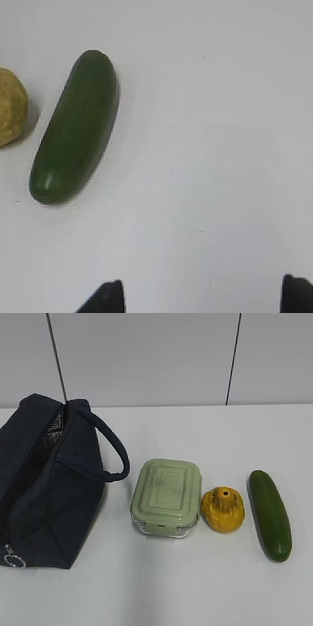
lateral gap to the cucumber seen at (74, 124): 0.105 m left.
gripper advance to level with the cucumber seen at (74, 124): 0.304 m.
